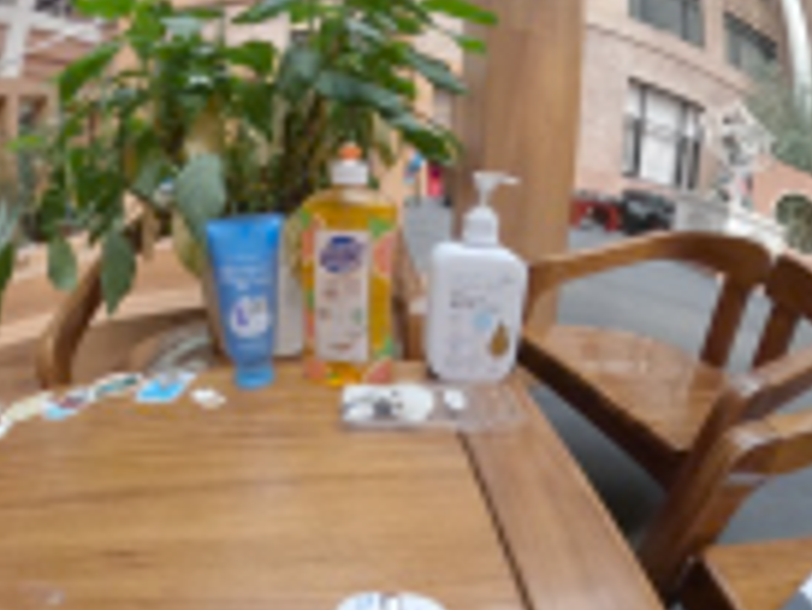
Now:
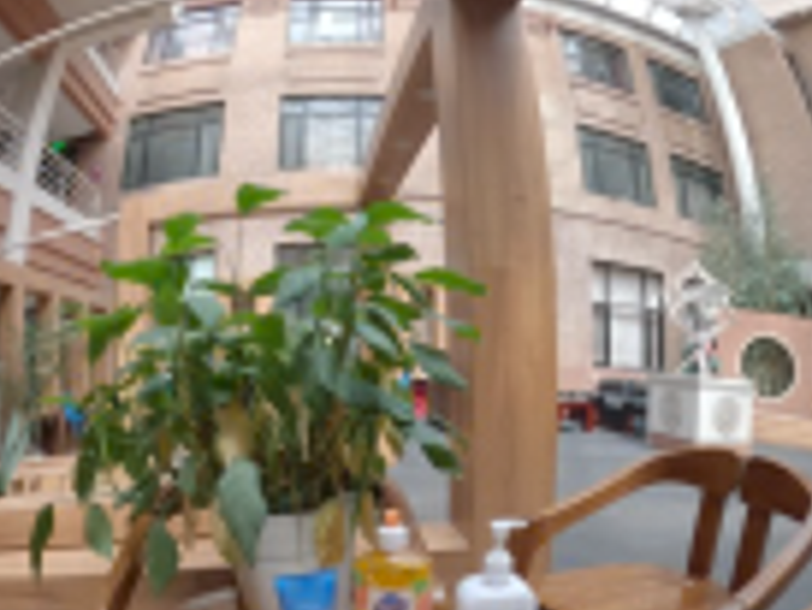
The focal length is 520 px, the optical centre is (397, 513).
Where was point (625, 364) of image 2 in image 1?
[654, 179]
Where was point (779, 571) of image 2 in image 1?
[806, 363]
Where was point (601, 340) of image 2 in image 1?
[631, 152]
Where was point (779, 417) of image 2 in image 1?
hidden
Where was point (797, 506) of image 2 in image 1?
out of view
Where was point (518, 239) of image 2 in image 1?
[545, 11]
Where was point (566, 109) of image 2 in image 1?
out of view
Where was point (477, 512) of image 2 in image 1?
hidden
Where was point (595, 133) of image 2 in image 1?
out of view
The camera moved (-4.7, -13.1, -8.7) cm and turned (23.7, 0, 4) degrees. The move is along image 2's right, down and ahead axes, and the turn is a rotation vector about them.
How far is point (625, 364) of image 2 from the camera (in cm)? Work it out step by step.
In image 1: (654, 179)
Lens distortion: too large to triangulate
Estimated depth ~ 716.5 cm
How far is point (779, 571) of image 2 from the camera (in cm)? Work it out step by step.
In image 1: (806, 363)
Lens distortion: too large to triangulate
Estimated depth ~ 76.7 cm
